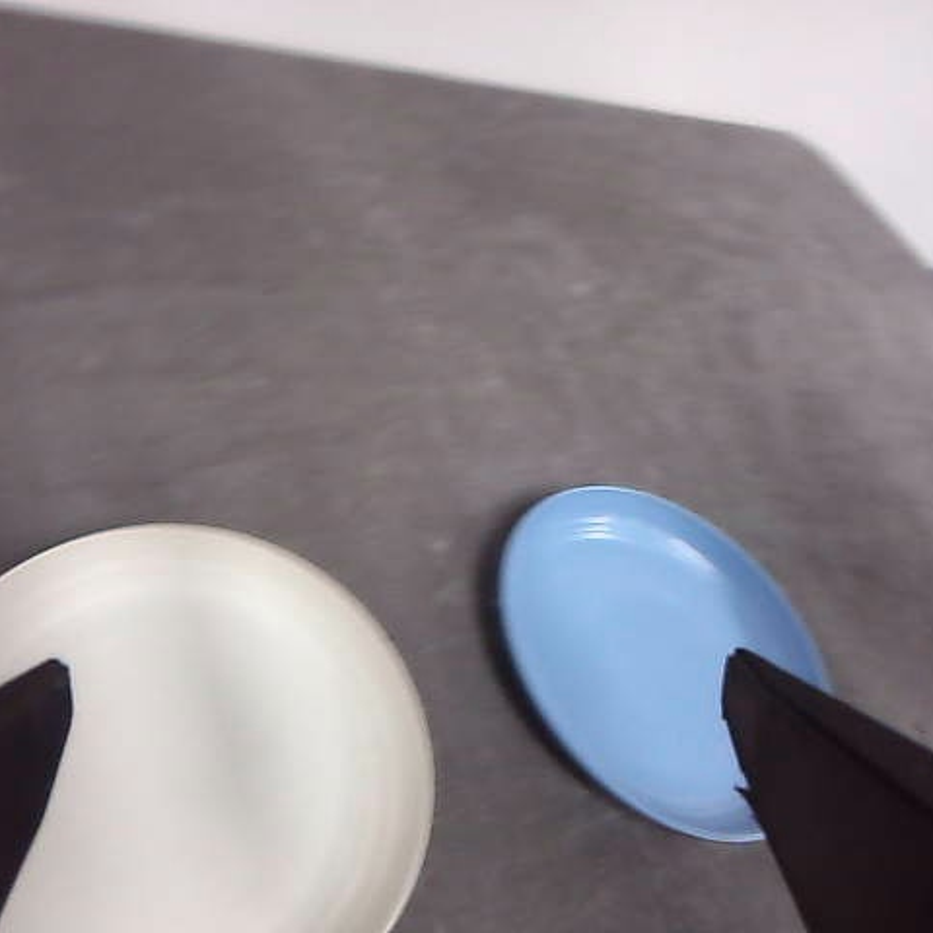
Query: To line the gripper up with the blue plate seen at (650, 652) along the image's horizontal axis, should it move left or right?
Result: Right
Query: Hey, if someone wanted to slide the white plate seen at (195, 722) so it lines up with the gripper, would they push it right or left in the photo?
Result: Right
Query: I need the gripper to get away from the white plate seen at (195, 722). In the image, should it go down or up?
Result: Up
